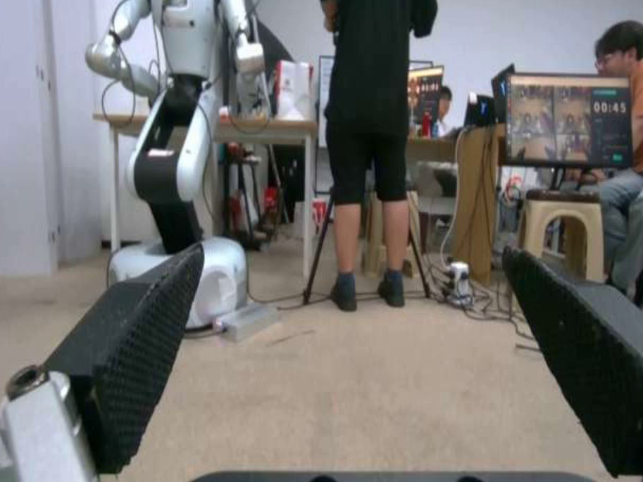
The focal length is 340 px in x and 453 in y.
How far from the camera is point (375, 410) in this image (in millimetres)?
939

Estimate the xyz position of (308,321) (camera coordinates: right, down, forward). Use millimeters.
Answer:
(-54, 257, 1466)

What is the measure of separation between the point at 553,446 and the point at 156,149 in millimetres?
1482

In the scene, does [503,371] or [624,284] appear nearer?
[503,371]

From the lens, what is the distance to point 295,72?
1.90 metres

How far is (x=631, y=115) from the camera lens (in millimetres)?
1746

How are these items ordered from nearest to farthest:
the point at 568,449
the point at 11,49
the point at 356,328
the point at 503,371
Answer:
the point at 568,449
the point at 503,371
the point at 356,328
the point at 11,49

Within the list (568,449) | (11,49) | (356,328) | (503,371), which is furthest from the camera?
(11,49)

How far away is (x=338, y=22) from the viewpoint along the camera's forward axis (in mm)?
1535

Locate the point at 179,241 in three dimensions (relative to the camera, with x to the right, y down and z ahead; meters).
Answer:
(-0.565, 0.000, 1.363)

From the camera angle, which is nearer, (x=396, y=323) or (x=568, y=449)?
(x=568, y=449)

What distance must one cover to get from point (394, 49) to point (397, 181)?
0.44 metres

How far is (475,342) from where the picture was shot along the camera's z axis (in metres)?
1.34

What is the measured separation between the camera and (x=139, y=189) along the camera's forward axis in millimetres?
1243

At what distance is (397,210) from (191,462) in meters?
1.19

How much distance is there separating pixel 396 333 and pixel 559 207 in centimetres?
92.2

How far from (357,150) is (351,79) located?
0.23 meters

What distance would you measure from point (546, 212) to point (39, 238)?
2629 millimetres

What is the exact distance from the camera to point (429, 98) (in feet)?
8.19

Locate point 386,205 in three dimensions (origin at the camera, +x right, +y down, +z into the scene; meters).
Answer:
(0.315, -0.129, 1.647)

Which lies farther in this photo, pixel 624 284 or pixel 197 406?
pixel 624 284

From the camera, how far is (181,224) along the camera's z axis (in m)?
1.33

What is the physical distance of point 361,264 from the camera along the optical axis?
2.27m
